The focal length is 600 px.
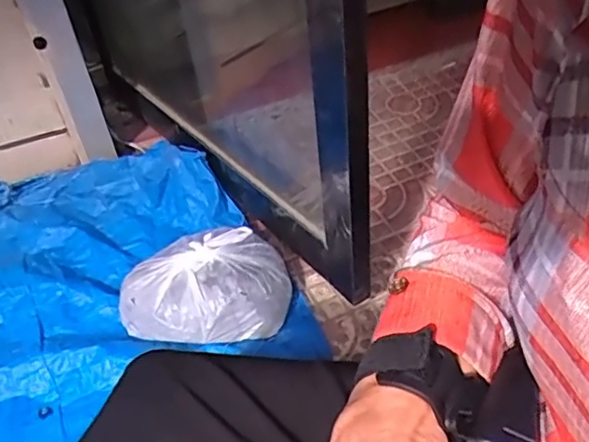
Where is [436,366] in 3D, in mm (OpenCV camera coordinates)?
(73, 74, 302)

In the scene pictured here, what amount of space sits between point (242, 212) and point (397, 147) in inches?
17.09

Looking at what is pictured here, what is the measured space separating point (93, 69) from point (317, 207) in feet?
3.398

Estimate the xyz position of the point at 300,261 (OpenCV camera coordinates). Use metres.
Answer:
(0.011, 0.077, 1.130)

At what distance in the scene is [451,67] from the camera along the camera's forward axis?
1.626 m

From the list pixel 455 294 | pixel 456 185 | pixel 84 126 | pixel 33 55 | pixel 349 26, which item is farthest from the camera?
pixel 84 126

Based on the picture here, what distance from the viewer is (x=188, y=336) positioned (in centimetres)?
94.6

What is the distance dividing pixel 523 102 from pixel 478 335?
12.8cm

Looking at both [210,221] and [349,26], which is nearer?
[349,26]

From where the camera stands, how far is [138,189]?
126.8cm

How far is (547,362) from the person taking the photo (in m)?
0.234

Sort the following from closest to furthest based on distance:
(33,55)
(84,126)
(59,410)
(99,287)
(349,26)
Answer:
(349,26), (59,410), (99,287), (33,55), (84,126)

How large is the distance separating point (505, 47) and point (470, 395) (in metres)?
0.179

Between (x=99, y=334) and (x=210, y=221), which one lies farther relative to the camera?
(x=210, y=221)

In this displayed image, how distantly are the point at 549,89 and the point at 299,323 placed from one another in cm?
78.5

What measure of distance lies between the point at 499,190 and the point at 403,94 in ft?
4.300

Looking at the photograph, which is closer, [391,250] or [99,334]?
[99,334]

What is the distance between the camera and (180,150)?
1214mm

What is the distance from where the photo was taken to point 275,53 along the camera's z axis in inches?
65.95

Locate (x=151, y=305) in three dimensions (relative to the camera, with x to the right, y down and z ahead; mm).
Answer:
(-224, 133, 952)

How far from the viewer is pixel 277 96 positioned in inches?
63.62

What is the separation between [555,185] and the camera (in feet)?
0.718

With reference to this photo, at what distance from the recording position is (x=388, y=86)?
5.338ft
